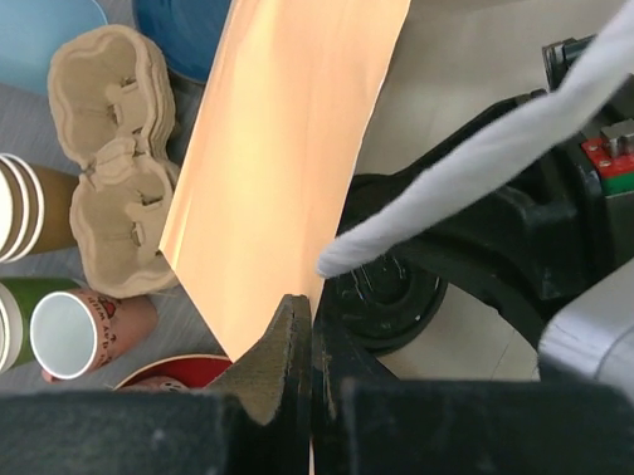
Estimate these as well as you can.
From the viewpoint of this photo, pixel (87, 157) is 0.408 m away.
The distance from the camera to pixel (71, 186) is 0.423 m.
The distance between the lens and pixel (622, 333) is 0.065 m.
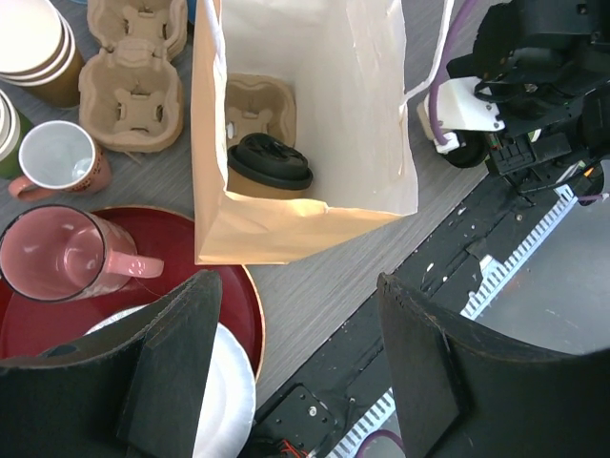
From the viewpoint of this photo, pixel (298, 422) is 0.459 m away.
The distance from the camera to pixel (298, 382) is 0.467 m.
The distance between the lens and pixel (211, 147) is 0.213 m.
